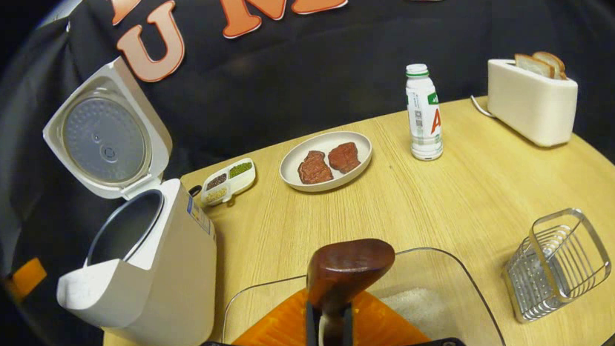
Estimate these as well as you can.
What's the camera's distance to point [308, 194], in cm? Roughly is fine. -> 45 cm
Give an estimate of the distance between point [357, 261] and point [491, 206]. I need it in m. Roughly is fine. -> 0.31 m
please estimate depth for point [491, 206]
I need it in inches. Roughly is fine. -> 10 in
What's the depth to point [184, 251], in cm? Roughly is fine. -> 26 cm
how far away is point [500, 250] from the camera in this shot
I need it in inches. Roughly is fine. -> 8 in
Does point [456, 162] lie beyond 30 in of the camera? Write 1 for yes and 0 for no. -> 0
